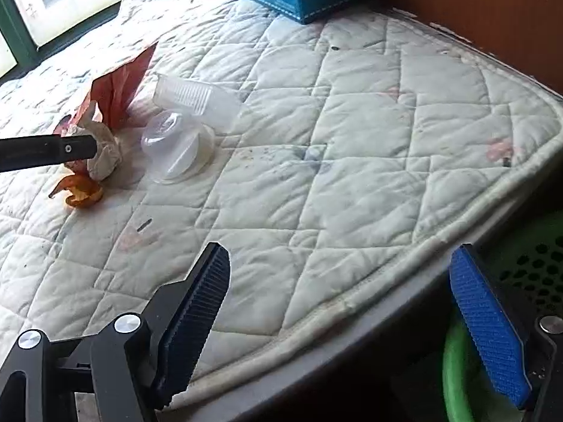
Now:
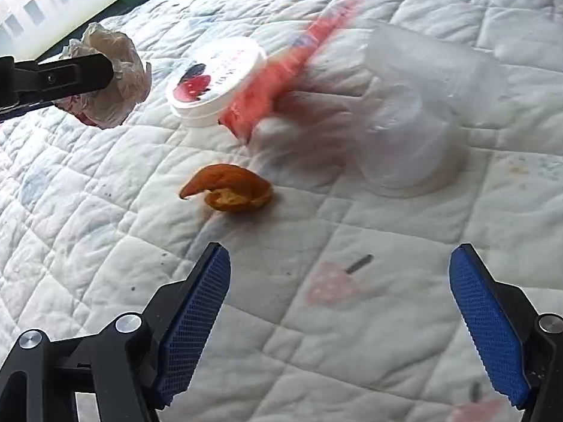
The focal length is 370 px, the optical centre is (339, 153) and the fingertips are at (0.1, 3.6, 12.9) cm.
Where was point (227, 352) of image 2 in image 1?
[74, 290]
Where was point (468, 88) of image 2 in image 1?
[207, 111]
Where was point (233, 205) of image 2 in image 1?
[80, 200]
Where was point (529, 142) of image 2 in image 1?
[259, 139]
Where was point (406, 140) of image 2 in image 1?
[172, 148]
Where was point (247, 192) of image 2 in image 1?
[87, 190]
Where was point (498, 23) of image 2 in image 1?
[266, 59]
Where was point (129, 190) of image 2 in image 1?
[23, 206]
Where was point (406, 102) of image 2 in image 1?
[170, 125]
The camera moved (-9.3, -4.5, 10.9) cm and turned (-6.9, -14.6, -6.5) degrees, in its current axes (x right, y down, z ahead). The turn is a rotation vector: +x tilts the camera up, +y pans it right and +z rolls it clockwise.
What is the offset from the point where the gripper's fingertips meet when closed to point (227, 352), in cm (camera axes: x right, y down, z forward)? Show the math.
In image 1: (74, 290)
Lens distortion: significant, but it mostly cancels in the depth
With the camera's turn undone = (74, 290) rotated by (6.9, 14.6, 6.5) degrees = (193, 206)
Shift in y = 206 - 352 = -146 px
Pixels from centre = 206 - 153 = 53 px
Depth = (focal length × move down - pixels from centre × move ahead) / shift = (370 × (-4.5) - 53 × 10.9) / (-146) = (-1665 - 577.7) / (-146) = -2242.7 / (-146) = 15.4 cm
Right of the camera ≈ -5.4 cm
Down from the camera ≈ 9.6 cm
Offset = (right, down, depth) - fingertips = (-5.4, 9.6, 15.4) - (0.1, 3.6, 12.9) = (-5.5, 6.0, 2.5) cm
If I closed now, would that point be between the fingertips? no
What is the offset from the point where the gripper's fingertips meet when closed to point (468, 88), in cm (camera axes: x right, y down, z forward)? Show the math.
In image 1: (207, 111)
Lens distortion: too large to triangulate
Estimated depth ≈ 17.9 cm
Right of the camera ≈ 6.5 cm
Down from the camera ≈ -3.3 cm
Offset = (right, down, depth) - fingertips = (6.5, -3.3, 17.9) - (0.1, 3.6, 12.9) = (6.4, -6.9, 5.0) cm
If I closed now, would that point be between the fingertips? no
